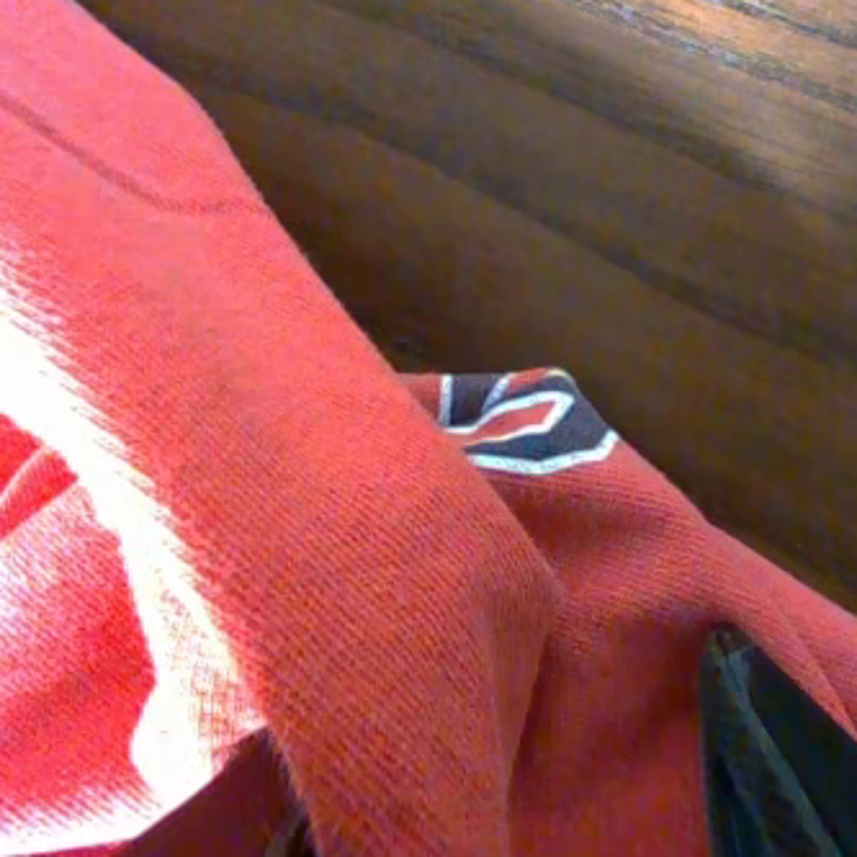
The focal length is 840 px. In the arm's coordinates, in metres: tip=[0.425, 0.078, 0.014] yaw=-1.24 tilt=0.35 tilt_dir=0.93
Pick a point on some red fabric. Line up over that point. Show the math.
Red fabric: pixel (55, 299)
Going straight down, the gripper lands at: (541, 696)
Gap right in the picture ≈ -0.045 m
Gap up in the picture ≈ 0.045 m
Picture right, in the arm's axes = (cos(yaw), sin(yaw)) = (cos(-1.24), sin(-1.24)) = (0.325, -0.946)
Picture up, in the arm's axes = (-sin(yaw), cos(yaw)) = (0.946, 0.325)
Move = gap right × picture right + gap up × picture up = -0.045 × (0.325, -0.946) + 0.045 × (0.946, 0.325) = (0.028, 0.057) m
New position = tip + move = (0.425, 0.078) + (0.028, 0.057) = (0.453, 0.135) m
Length of the move = √(0.028² + 0.057²) = 0.064 m
Lined up before the move (within 0.02 m)? 0.064 ≥ 0.02, so no
